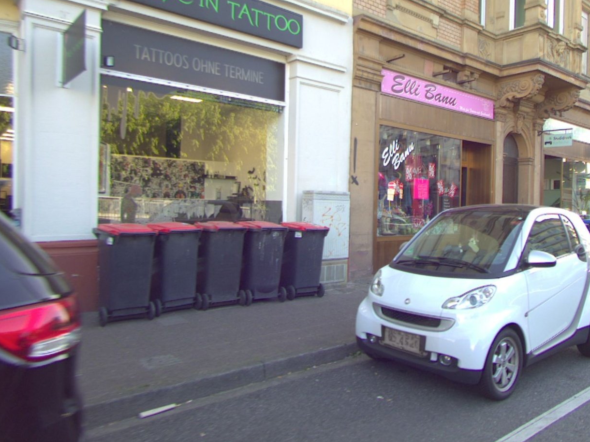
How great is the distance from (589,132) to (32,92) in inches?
583

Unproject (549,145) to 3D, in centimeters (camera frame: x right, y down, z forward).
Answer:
(688, -197, 1245)

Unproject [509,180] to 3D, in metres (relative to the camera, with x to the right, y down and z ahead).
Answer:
(5.73, -1.04, 12.44)

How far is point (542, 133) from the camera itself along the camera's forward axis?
12.2 metres

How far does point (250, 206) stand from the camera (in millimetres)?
10132

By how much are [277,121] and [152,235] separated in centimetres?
331

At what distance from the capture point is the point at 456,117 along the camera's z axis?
997 cm

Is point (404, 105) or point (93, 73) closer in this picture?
point (93, 73)

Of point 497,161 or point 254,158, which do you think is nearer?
point 254,158

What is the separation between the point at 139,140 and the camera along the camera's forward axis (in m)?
15.9

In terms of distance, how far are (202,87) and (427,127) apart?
467 centimetres

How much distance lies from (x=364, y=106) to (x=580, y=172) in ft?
34.9

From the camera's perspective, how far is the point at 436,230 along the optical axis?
192 inches

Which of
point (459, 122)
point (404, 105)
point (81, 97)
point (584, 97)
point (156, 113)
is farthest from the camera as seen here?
point (584, 97)

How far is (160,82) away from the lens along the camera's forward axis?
6584 millimetres

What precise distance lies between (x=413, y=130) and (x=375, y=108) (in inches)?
72.1

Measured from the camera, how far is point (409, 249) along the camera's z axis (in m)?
4.90

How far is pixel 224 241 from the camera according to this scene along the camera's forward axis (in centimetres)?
612

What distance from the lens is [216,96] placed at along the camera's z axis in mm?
7111

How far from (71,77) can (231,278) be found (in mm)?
2968

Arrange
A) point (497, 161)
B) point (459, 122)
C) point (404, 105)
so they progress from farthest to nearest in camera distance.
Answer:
point (497, 161), point (459, 122), point (404, 105)

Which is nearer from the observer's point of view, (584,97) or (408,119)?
(408,119)

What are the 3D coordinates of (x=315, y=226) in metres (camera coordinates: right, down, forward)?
(0.29, 0.08, 6.72)
